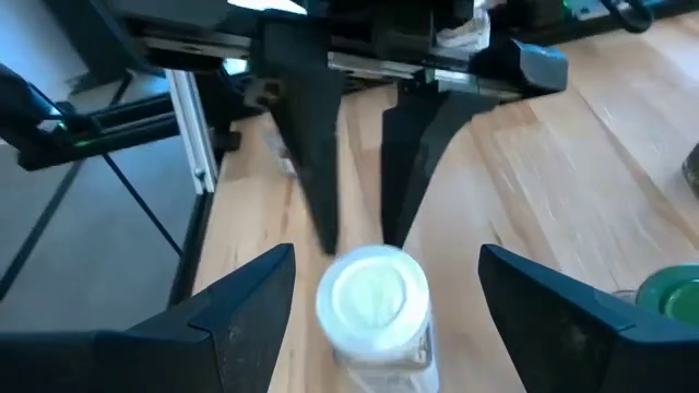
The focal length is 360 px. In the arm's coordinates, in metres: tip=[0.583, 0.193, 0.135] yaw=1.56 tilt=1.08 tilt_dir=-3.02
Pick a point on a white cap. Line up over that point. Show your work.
White cap: at (372, 296)
Spot straight below the gripper: (402, 300)
Gap right in the image ≈ -0.011 m
Gap up in the image ≈ 0.002 m
Image right, in the arm's axes = (cos(yaw), sin(yaw)) = (cos(1.56), sin(1.56)) = (0.011, 1.000)
Image up, in the arm's axes = (-sin(yaw), cos(yaw)) = (-1.000, 0.011)
Move = gap right * image right + gap up * image up = -0.011 * (0.011, 1.000) + 0.002 * (-1.000, 0.011) = (-0.002, -0.011) m
New position = tip + move = (0.583, 0.193) + (-0.002, -0.011) = (0.581, 0.182) m
Length of the move = sqrt((-0.002)^2 + (-0.011)^2) = 0.011 m
Already lined up (within 0.02 m)? 0.011 < 0.02, so yes
